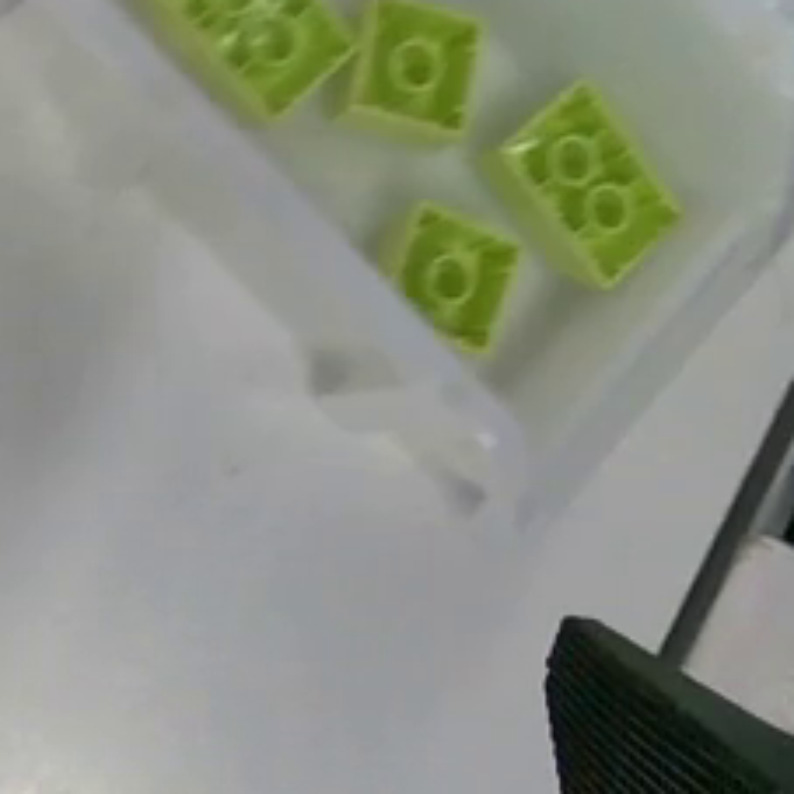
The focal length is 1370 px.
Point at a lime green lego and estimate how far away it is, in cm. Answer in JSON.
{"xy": [571, 176], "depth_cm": 36.5}
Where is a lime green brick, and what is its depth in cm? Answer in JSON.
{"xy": [456, 271], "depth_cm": 35.6}
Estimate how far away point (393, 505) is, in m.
0.372
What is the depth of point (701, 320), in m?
0.354
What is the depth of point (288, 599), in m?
0.366
